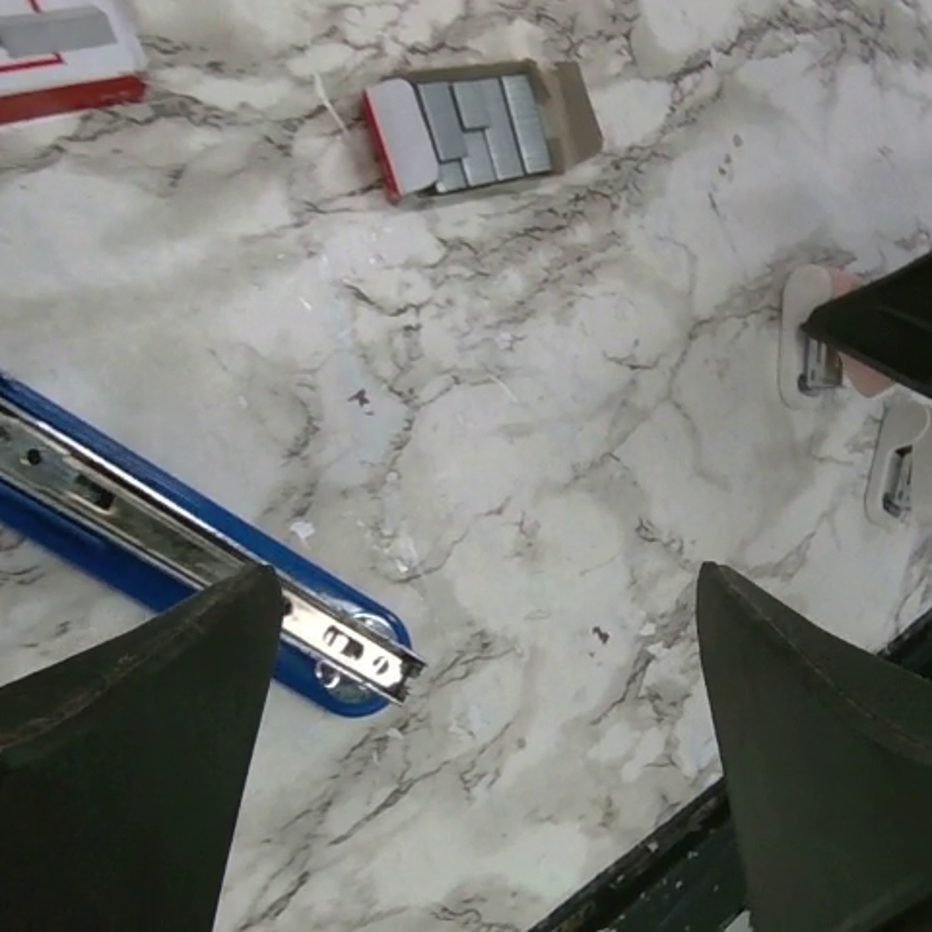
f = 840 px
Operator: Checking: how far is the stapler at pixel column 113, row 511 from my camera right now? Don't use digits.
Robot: Two hundred eight millimetres
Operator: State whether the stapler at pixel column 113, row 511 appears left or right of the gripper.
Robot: Left
